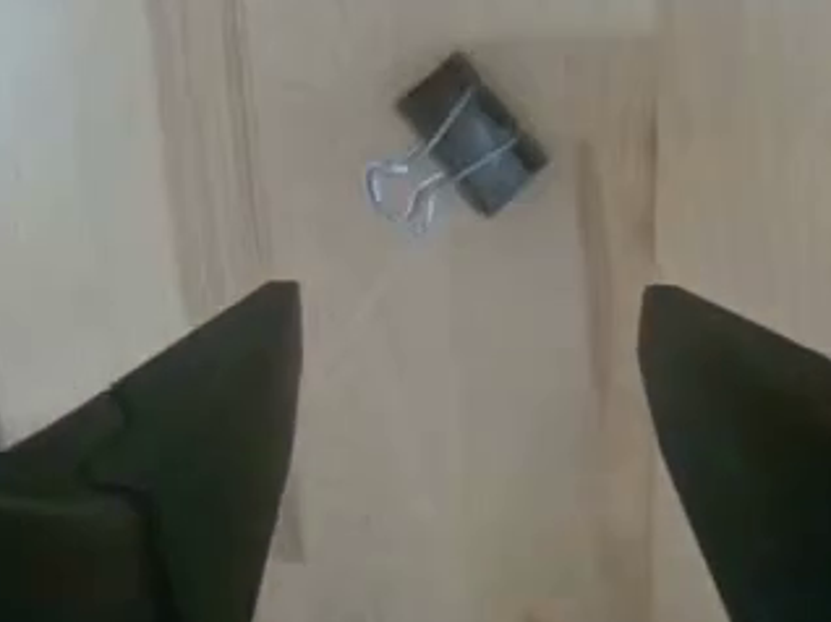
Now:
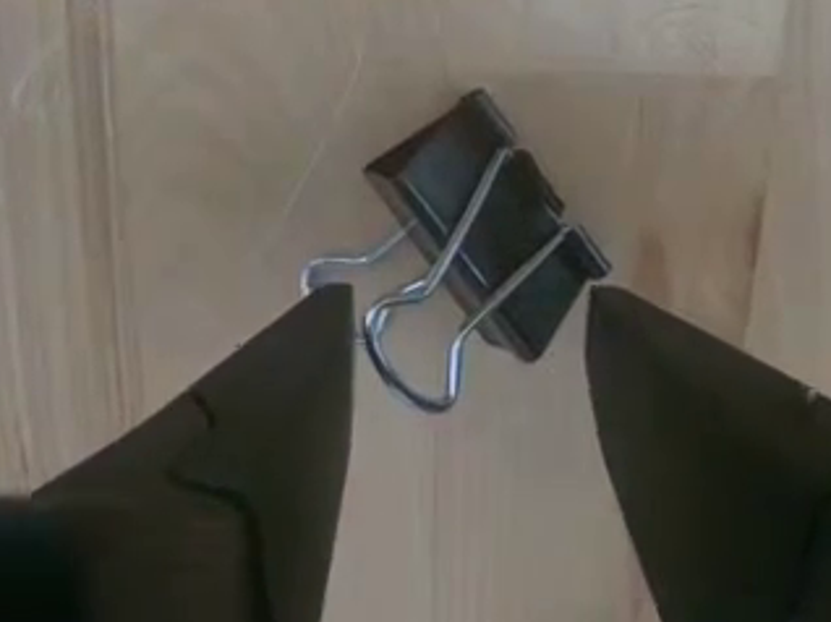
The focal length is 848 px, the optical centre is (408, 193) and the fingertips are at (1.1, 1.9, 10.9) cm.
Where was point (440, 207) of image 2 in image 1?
[436, 122]
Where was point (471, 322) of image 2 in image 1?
[444, 185]
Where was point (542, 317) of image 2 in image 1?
[498, 194]
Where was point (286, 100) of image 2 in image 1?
[347, 64]
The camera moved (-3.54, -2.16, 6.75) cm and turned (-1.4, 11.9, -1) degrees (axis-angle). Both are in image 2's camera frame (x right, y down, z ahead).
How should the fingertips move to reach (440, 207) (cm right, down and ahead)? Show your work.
In image 1: (436, 122)
Lens distortion: small
Without the rotation = (436, 122) rotated by (1.4, -11.9, 1) degrees = (260, 99)
Shift in x = 260 - 440 = -180 px
Pixels from centre = 260 - 408 = -148 px
Depth = (focal length · move right - pixels from centre · move ahead) / shift = (848 · (-3.54) - (-148) · 6.75) / (-180) = (-3001.92 - (-999)) / (-180) = -2002.92 / (-180) = 11.1 cm
Right of the camera = (x - centre x) · depth / focal length = (440 - 408) · 11.1 / 848 = 0.4 cm
Down from the camera = (y - centre y) · depth / focal length = (207 - 193) · 11.1 / 848 = 0.2 cm
Offset = (right, down, depth) - fingertips = (0.4, 0.2, 11.1) - (1.1, 1.9, 10.9) = (-0.7, -1.7, 0.2) cm
Is that point where the fingertips would close? maybe
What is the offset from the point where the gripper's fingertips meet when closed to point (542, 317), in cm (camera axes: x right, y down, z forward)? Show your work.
In image 1: (498, 194)
Lens distortion: small
Without the rotation = (498, 194) rotated by (1.4, -11.9, 1) degrees = (321, 173)
Shift in x = 321 - 542 = -221 px
Pixels from centre = 321 - 408 = -87 px
Depth = (focal length · move right - pixels from centre · move ahead) / shift = (848 · (-3.54) - (-87) · 6.75) / (-221) = (-3001.92 - (-587.25)) / (-221) = -2414.67 / (-221) = 10.9 cm
Right of the camera = (x - centre x) · depth / focal length = (542 - 408) · 10.9 / 848 = 1.7 cm
Down from the camera = (y - centre y) · depth / focal length = (317 - 193) · 10.9 / 848 = 1.6 cm
Offset = (right, down, depth) - fingertips = (1.7, 1.6, 10.9) - (1.1, 1.9, 10.9) = (0.6, -0.3, 0.0) cm
Is that point where the fingertips would close? yes
